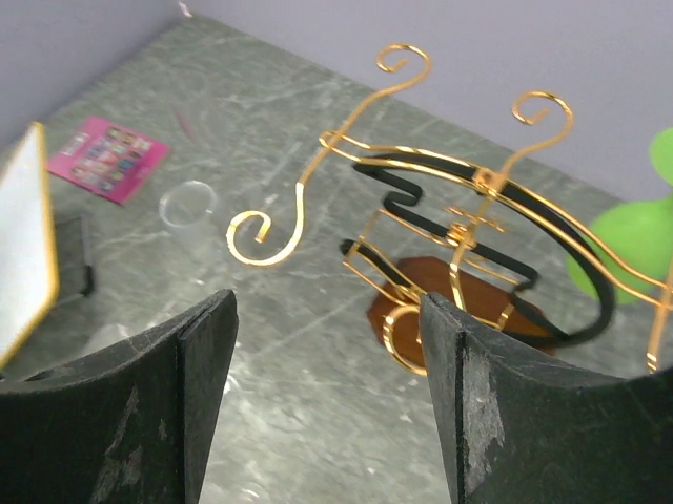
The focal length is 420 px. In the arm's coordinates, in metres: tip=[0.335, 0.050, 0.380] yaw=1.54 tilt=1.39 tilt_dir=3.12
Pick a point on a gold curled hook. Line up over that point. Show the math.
Gold curled hook: at (398, 312)
Where the gripper would land: (369, 419)
Offset right in the image ≈ 0.039 m
Offset up in the image ≈ 0.120 m
Image right, in the arm's axes = (cos(yaw), sin(yaw)) = (cos(1.54), sin(1.54)) = (0.031, 1.000)
Image up, in the arm's axes = (-sin(yaw), cos(yaw)) = (-1.000, 0.031)
Move = offset right * image right + offset up * image up = 0.039 * (0.031, 1.000) + 0.120 * (-1.000, 0.031) = (-0.119, 0.043) m
Target = tip + move = (0.335, 0.050) + (-0.119, 0.043) = (0.216, 0.093) m
Length of the move = sqrt((-0.119)^2 + 0.043^2) = 0.127 m
Lined up to begin with (within 0.02 m)? 0.127 >= 0.02, so no
